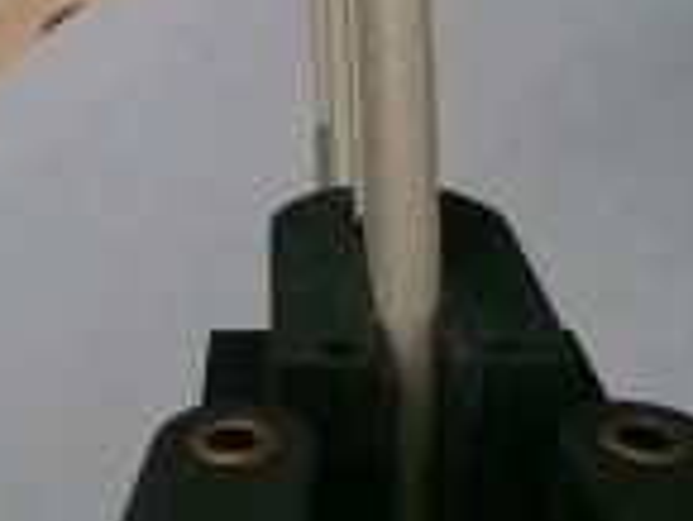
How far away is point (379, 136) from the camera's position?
8.7cm

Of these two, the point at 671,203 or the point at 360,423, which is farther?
the point at 671,203

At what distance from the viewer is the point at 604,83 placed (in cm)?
45.6

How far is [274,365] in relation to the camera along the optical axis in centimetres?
8.0

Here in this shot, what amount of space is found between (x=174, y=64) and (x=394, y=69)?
1.412ft

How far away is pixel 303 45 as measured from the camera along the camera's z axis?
497mm

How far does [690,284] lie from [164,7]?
29.9 centimetres

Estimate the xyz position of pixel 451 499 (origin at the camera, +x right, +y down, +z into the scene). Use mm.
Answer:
(8, 19, 83)

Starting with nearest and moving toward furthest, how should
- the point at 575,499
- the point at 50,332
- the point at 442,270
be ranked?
1. the point at 575,499
2. the point at 442,270
3. the point at 50,332

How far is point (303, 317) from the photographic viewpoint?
0.086 m

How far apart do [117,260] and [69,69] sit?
13.5cm

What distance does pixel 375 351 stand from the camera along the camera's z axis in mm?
81

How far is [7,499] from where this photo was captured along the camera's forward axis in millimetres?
355

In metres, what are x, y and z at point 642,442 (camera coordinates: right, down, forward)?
(0.020, 0.013, 0.074)

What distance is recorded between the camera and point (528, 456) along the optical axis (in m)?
0.080

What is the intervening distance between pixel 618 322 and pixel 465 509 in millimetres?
306

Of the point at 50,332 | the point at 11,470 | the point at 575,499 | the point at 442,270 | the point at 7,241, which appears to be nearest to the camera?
the point at 575,499

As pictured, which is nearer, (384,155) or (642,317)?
(384,155)

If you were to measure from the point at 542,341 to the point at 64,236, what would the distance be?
37.7 centimetres

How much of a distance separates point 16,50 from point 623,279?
1.148 feet

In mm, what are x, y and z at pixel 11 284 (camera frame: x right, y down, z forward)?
(-138, 10, 420)

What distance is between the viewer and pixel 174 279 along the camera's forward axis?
0.412 meters

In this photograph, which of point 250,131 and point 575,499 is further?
point 250,131
